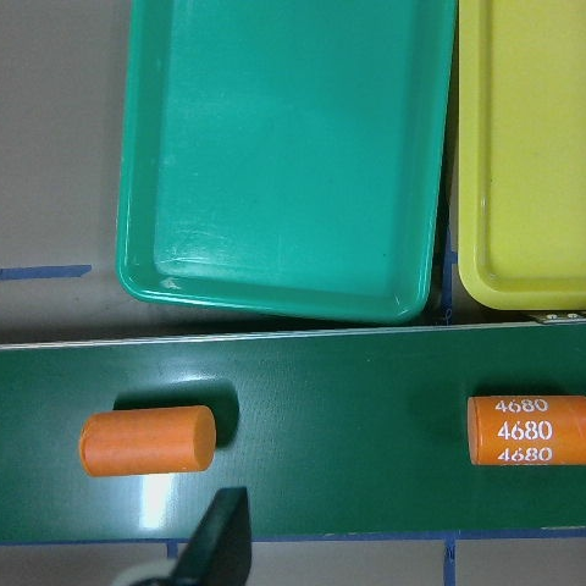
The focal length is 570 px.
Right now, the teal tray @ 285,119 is 375 millimetres from the gripper tips.
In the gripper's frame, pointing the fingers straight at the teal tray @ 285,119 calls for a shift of 88 millimetres left and 166 millimetres up.
